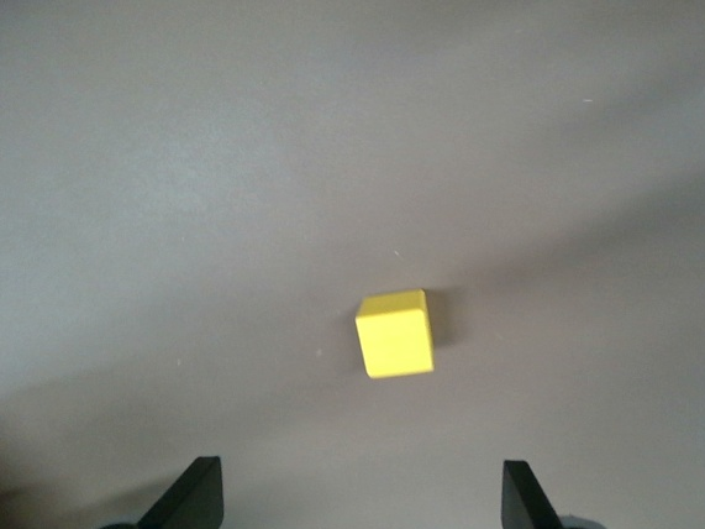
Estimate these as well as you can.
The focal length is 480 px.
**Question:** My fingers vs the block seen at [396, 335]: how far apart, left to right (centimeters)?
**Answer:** 1.2 centimeters to the right to line up with the block seen at [396, 335].

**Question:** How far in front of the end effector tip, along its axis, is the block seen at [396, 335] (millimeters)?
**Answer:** Approx. 184 millimeters.

